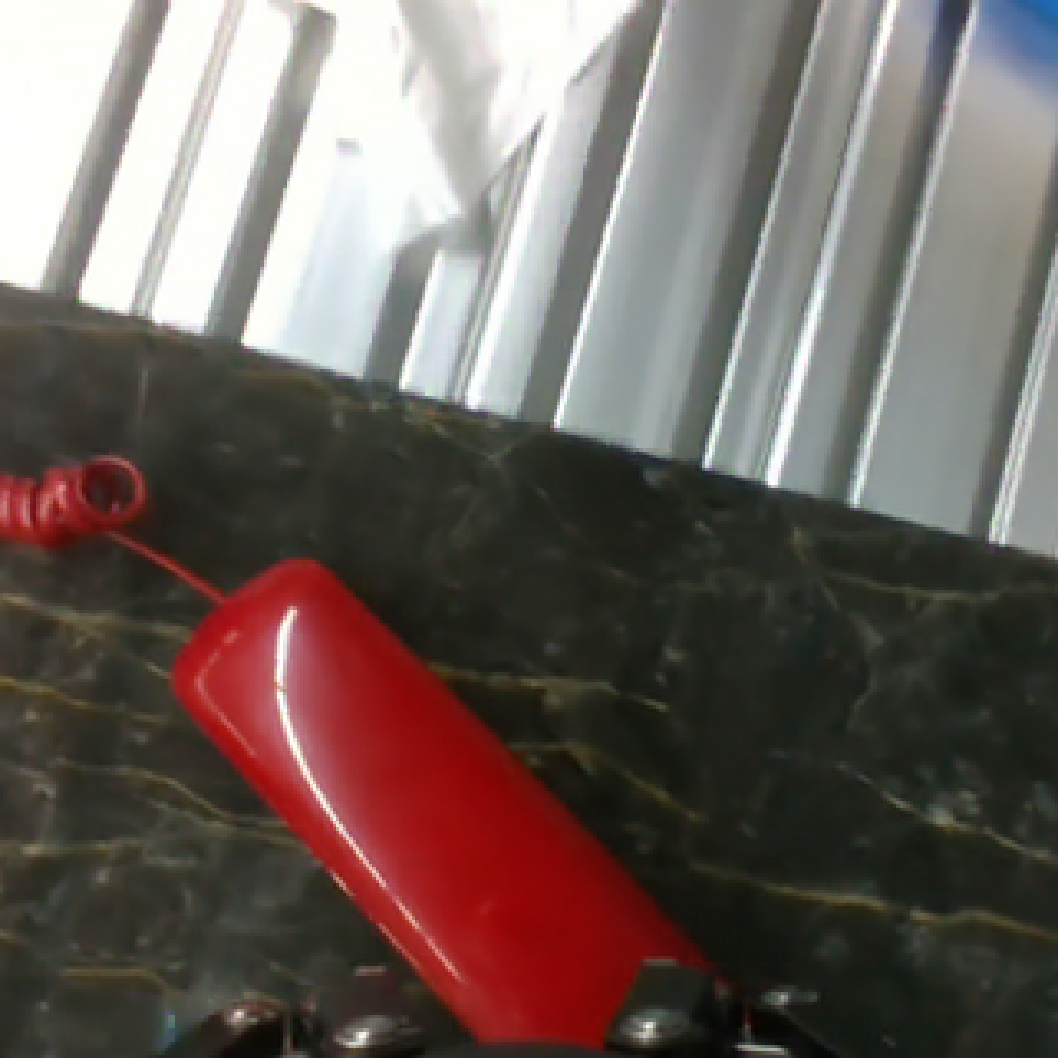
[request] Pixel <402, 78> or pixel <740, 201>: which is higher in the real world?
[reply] pixel <402, 78>
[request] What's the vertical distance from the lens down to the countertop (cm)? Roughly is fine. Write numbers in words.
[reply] thirty-six centimetres
